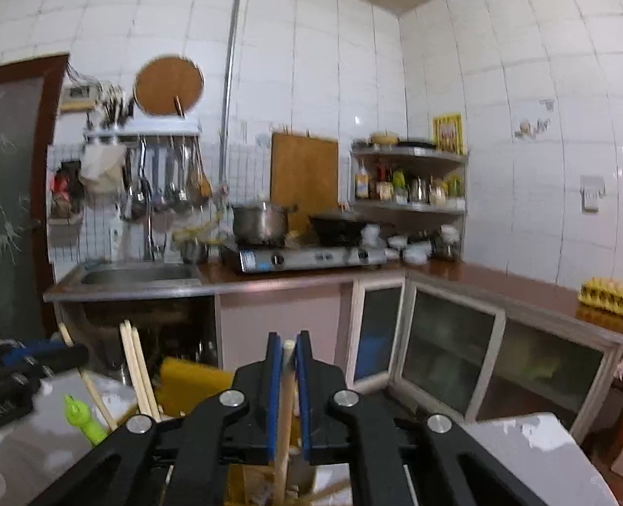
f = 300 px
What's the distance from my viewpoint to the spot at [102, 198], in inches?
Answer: about 47.3 in
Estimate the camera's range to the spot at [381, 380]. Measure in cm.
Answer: about 148.2 cm
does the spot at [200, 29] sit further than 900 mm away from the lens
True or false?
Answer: true
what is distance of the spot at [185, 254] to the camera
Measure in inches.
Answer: about 53.3 in
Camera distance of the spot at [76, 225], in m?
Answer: about 1.151 m
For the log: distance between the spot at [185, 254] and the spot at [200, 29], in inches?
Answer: about 50.2 in
